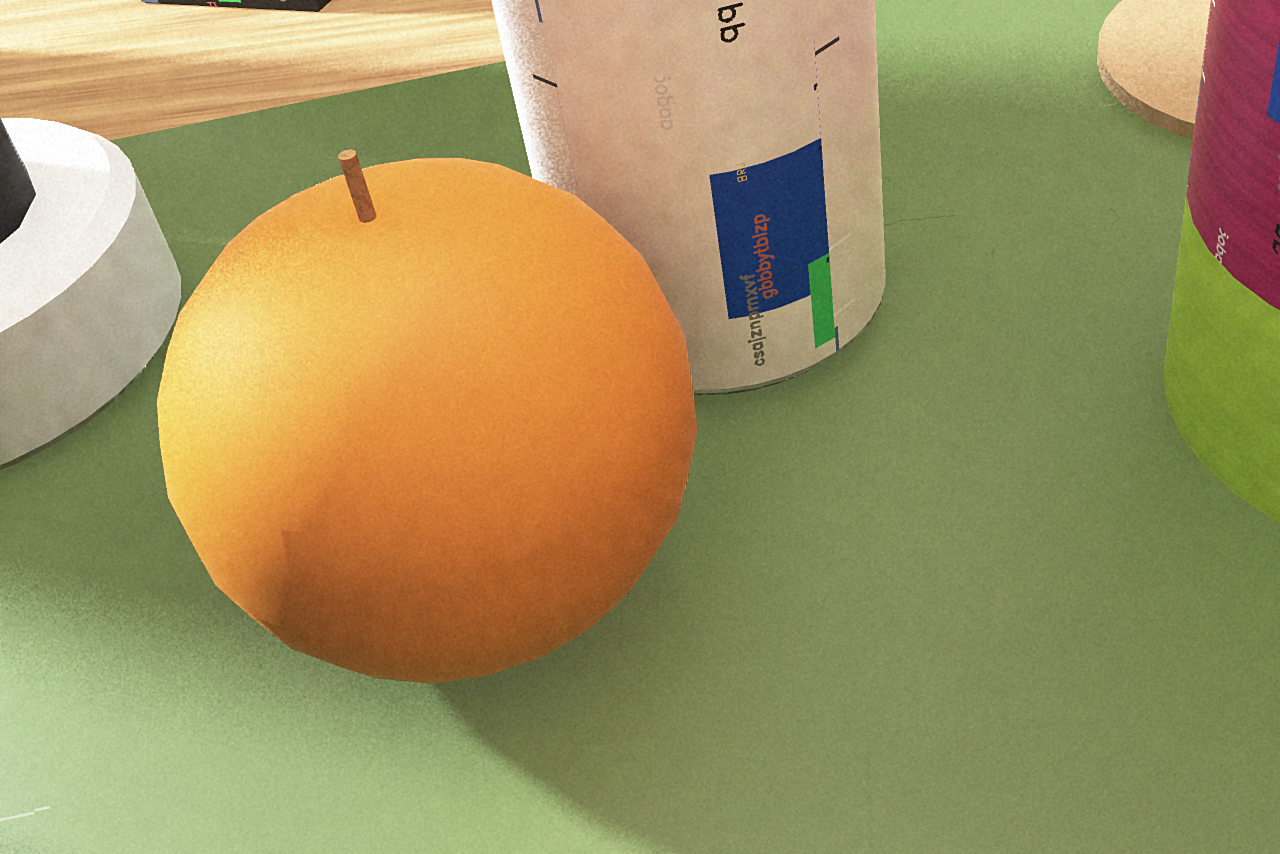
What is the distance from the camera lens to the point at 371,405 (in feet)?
0.600

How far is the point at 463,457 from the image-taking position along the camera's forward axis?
0.604 ft

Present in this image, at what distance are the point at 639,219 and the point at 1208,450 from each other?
10.4cm

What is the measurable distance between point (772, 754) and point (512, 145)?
7.59 inches

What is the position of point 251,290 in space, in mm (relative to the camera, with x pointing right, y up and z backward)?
(-53, 19, -194)

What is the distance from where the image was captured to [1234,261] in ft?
0.705

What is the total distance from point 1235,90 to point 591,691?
131 mm

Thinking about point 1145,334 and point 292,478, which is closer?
point 292,478

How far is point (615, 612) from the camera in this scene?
23.8cm

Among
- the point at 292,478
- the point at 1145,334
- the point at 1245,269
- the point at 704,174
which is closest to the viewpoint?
the point at 292,478

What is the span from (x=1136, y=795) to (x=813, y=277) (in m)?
0.105

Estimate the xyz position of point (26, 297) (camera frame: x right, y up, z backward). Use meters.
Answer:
(-0.119, 0.025, -0.275)

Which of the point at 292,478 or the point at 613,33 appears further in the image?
the point at 613,33

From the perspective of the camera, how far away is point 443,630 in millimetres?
195

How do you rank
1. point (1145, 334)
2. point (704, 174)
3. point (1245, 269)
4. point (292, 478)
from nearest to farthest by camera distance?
point (292, 478)
point (1245, 269)
point (704, 174)
point (1145, 334)

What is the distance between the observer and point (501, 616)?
0.196 meters

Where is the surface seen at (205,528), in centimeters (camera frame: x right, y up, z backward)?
(-6.1, -1.4, -19.9)

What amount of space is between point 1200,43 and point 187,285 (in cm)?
24.4

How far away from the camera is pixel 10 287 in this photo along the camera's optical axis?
275 millimetres

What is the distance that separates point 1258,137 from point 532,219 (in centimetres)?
10.3

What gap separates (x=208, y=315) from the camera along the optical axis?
198 mm

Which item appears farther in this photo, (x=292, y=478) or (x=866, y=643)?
(x=866, y=643)

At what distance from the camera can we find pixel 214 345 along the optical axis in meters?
0.193
